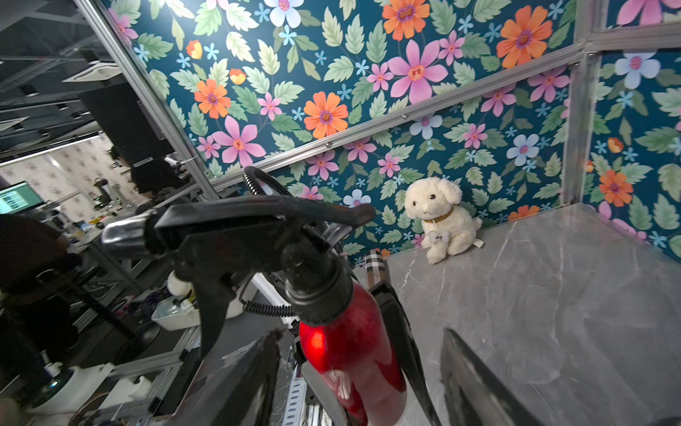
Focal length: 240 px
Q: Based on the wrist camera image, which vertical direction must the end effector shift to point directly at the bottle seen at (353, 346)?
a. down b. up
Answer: a. down
